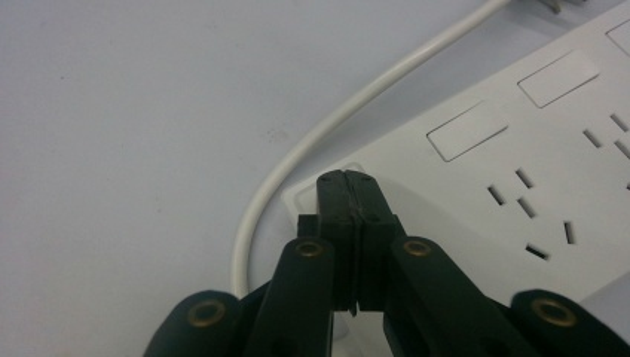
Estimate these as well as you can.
The strip at (482, 194) has a depth from the camera of 119 millimeters.
The depth at the point at (510, 228) is 115 millimeters.
Measured in 3D, the distance from the point at (502, 73) to the strip at (482, 194) is 52 millimeters.
The distance of the point at (510, 228) from the point at (54, 259) is about 198 millimeters.
The direct distance between the point at (470, 186) and the point at (538, 244) works out to 30 millimeters.
